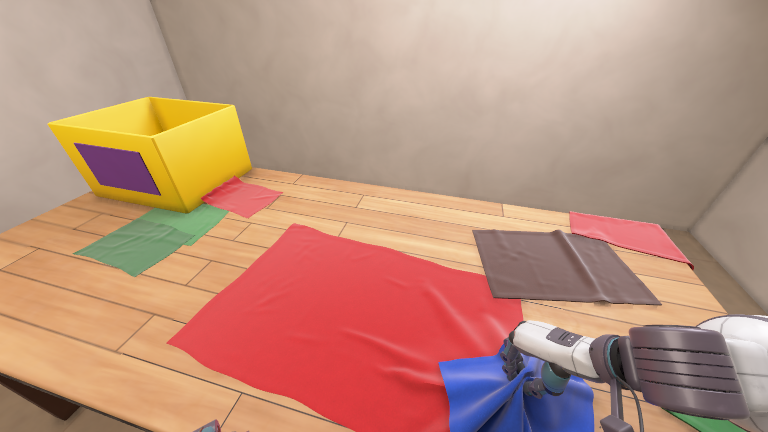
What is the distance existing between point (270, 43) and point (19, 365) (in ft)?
7.78

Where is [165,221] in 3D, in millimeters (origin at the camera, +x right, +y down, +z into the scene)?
(-798, 20, 1045)

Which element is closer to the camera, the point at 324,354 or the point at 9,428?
the point at 324,354

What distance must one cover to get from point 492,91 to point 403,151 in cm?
82.6

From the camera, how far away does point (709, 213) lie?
6.971 feet

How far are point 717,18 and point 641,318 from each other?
1983 mm

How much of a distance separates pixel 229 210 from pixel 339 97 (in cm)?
161.8

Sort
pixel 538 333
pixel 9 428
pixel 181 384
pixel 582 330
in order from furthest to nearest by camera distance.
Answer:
pixel 9 428, pixel 582 330, pixel 181 384, pixel 538 333

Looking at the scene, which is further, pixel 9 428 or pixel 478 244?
pixel 9 428

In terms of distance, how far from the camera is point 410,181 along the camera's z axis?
2.66 m

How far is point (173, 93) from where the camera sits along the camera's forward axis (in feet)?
8.68

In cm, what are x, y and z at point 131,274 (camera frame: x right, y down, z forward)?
(-73.9, 17.1, 83.8)

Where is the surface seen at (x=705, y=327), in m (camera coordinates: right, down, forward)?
(0.421, 0.146, 0.375)

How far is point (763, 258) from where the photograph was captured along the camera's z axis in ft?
5.66

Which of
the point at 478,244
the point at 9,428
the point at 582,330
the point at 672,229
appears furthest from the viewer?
the point at 672,229

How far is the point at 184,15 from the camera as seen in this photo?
2.33m

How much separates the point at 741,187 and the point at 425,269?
2534 mm

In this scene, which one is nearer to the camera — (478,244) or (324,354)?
(324,354)

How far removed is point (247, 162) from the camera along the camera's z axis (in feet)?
4.42

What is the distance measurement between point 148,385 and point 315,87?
2.29 meters

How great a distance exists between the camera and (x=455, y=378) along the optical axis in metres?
0.58

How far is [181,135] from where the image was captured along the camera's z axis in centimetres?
100.2

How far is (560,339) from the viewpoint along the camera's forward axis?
430 millimetres
